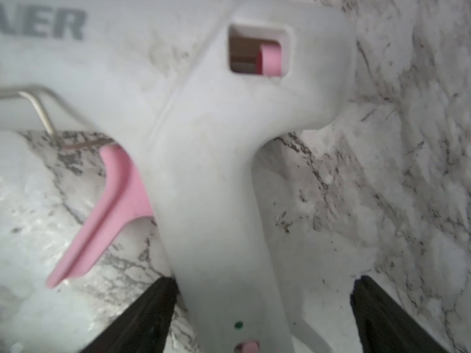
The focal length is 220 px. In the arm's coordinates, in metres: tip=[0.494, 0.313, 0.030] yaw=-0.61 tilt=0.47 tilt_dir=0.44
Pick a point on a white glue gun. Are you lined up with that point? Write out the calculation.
White glue gun: pixel (129, 56)
Going straight down, the gripper lands at: (259, 277)
Offset right in the picture: about -0.043 m
Offset up in the picture: about 0.079 m
Picture right, in the arm's axes = (cos(yaw), sin(yaw)) = (cos(-0.61), sin(-0.61)) = (0.820, -0.573)
Picture up, in the arm's axes = (-sin(yaw), cos(yaw)) = (0.573, 0.820)
Move = offset right * picture right + offset up * picture up = -0.043 * (0.820, -0.573) + 0.079 * (0.573, 0.820) = (0.010, 0.089) m
New position = tip + move = (0.494, 0.313) + (0.010, 0.089) = (0.504, 0.402) m
Distance to move = sqrt(0.010^2 + 0.089^2) = 0.090 m
Lined up (within 0.02 m)? 0.090 >= 0.02, so no
